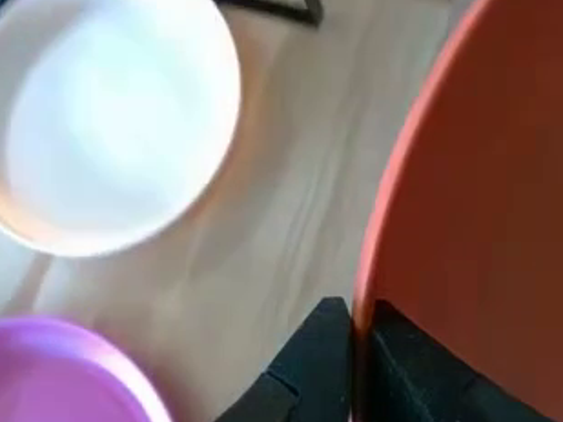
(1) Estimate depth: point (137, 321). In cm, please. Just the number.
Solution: 34.7
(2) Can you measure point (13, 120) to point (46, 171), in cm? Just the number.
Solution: 4.4
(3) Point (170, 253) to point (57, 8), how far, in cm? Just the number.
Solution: 18.0
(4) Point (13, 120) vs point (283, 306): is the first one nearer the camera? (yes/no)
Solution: no
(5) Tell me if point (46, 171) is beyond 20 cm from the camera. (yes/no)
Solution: yes
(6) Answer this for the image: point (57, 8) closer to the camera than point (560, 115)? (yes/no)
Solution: no
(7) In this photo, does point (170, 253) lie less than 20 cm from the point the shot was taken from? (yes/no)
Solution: no
